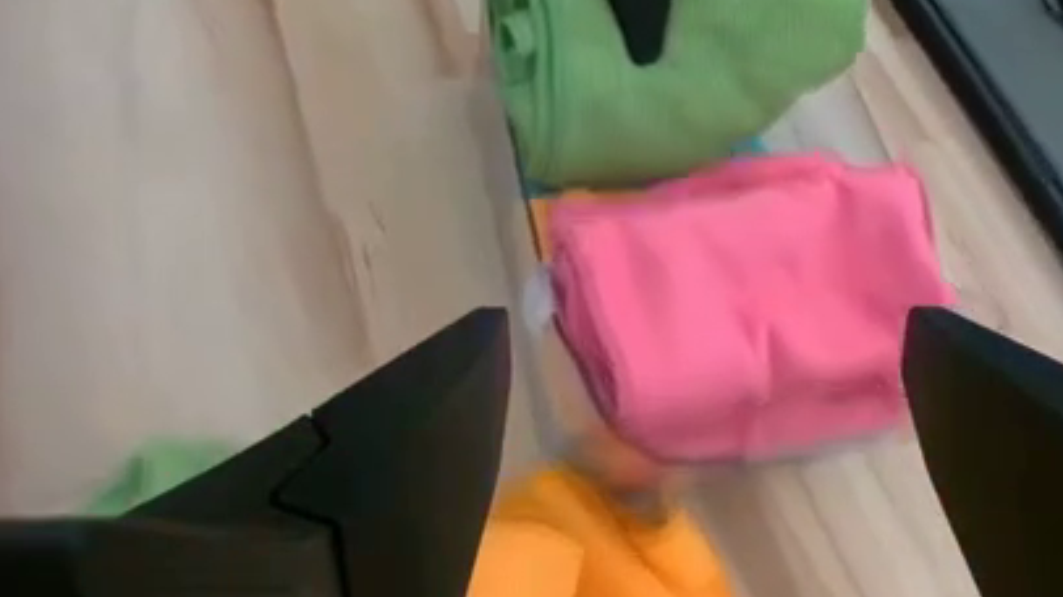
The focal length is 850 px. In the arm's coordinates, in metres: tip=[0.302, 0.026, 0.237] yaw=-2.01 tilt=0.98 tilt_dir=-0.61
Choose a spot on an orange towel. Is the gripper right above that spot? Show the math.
Orange towel: at (598, 582)
Going straight down, the gripper lands at: (528, 585)
Offset right in the image ≈ 0.028 m
Offset up in the image ≈ 0.008 m
Image right, in the arm's axes = (cos(yaw), sin(yaw)) = (cos(-2.01), sin(-2.01)) = (-0.425, -0.905)
Image up, in the arm's axes = (-sin(yaw), cos(yaw)) = (0.905, -0.425)
Move = offset right × image right + offset up × image up = 0.028 × (-0.425, -0.905) + 0.008 × (0.905, -0.425) = (-0.005, -0.029) m
New position = tip + move = (0.302, 0.026) + (-0.005, -0.029) = (0.297, -0.003) m
Distance to move = √((-0.005)² + (-0.029)²) = 0.029 m
Lined up (within 0.02 m)? 0.029 ≥ 0.02, so no
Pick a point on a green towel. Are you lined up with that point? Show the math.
Green towel: at (621, 124)
Going straight down, the gripper lands at: (528, 585)
Offset right in the image ≈ 0.019 m
Offset up in the image ≈ 0.159 m
Image right, in the arm's axes = (cos(yaw), sin(yaw)) = (cos(-2.01), sin(-2.01)) = (-0.425, -0.905)
Image up, in the arm's axes = (-sin(yaw), cos(yaw)) = (0.905, -0.425)
Move = offset right × image right + offset up × image up = 0.019 × (-0.425, -0.905) + 0.159 × (0.905, -0.425) = (0.136, -0.085) m
New position = tip + move = (0.302, 0.026) + (0.136, -0.085) = (0.438, -0.059) m
Distance to move = √(0.136² + (-0.085)²) = 0.160 m
Lined up (within 0.02 m)? 0.160 ≥ 0.02, so no
